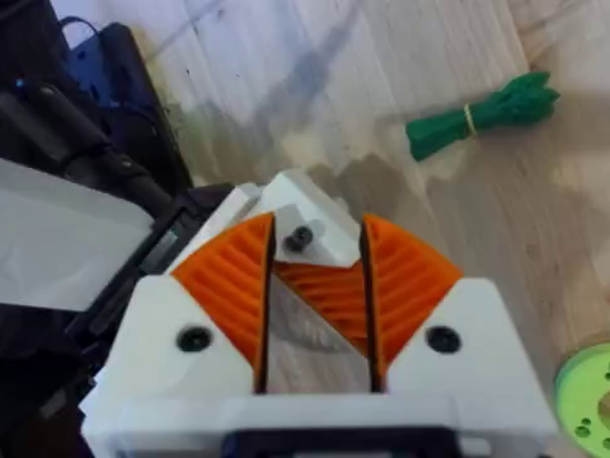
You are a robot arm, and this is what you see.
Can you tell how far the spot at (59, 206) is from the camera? Depth: 17.7 cm.
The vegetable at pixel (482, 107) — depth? Around 31.5 cm.
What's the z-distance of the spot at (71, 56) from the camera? 43.0 cm or so.
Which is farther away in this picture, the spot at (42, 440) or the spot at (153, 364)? The spot at (42, 440) is further.
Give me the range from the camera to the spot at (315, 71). 36.8 cm.
